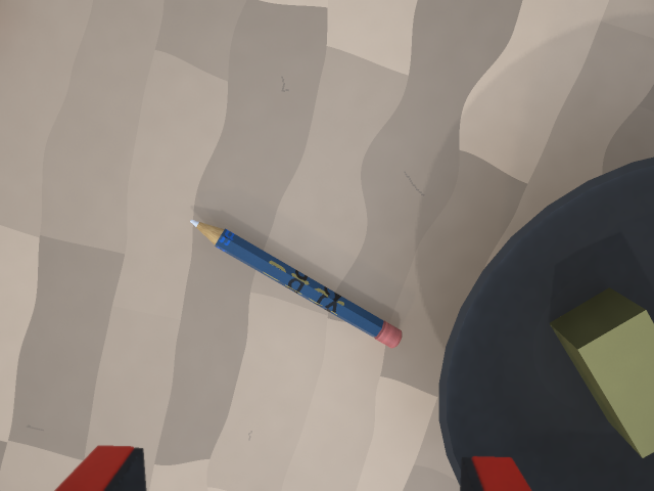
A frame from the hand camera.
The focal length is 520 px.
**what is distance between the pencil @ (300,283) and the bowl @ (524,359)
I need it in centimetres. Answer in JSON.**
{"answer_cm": 11.3}

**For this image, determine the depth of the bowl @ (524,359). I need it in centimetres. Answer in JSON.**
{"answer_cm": 24.6}

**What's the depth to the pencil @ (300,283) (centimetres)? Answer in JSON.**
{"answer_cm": 23.0}

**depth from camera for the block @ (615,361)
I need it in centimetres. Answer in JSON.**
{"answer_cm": 21.6}

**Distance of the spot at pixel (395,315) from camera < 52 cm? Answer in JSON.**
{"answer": true}

